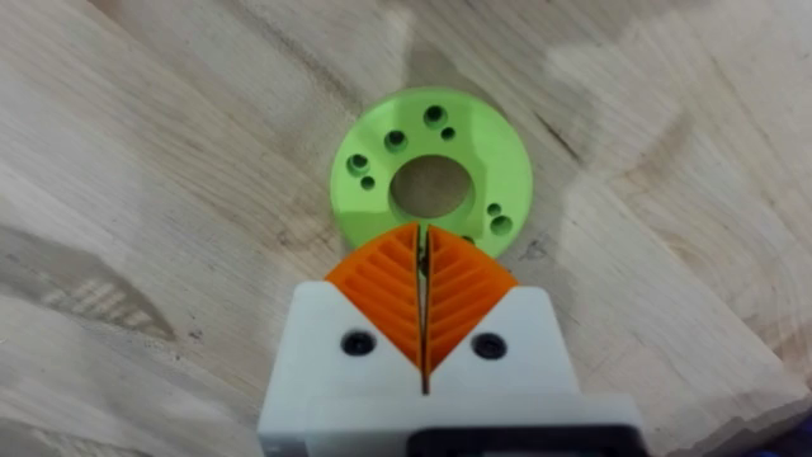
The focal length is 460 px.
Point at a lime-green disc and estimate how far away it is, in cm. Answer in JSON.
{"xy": [429, 121], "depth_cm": 19.1}
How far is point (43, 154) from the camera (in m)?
0.214
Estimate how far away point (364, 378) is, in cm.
11.1
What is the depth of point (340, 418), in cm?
9.7
